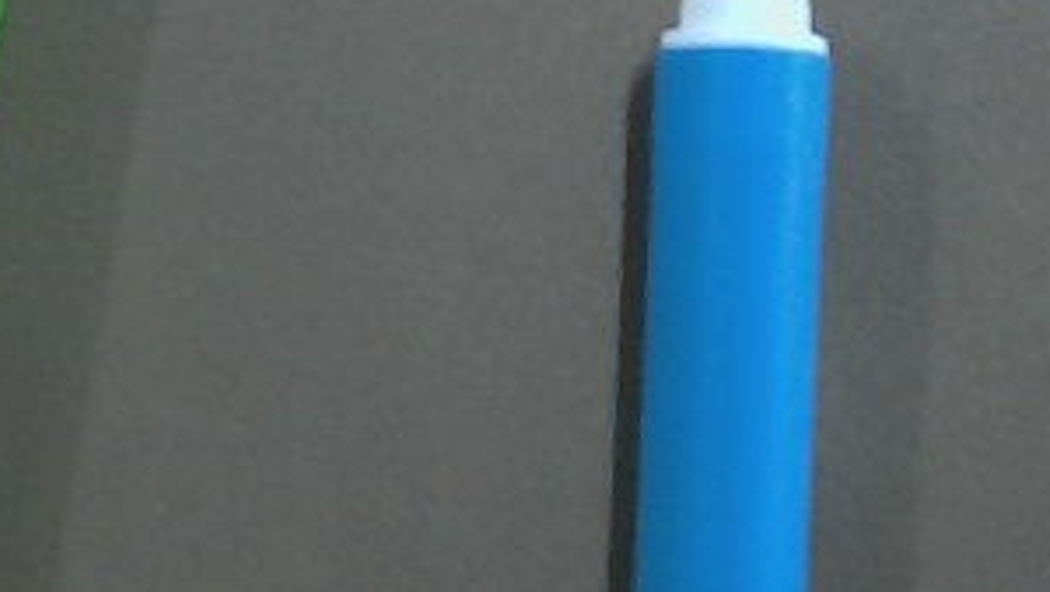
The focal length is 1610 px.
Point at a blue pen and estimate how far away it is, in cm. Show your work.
Pixel: (736, 481)
Opposite edges: (638, 472), (809, 480)
Span in pixels = √((809 − 638)² + (480 − 472)²) = 171 px
Actual span ≈ 1.5 cm
Distance from the camera = focal length × actual span ÷ span in pixels = 1610 × 1.5 ÷ 171 = 14.1 cm
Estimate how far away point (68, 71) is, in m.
0.154
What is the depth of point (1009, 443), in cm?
15.5
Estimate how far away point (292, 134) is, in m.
0.154
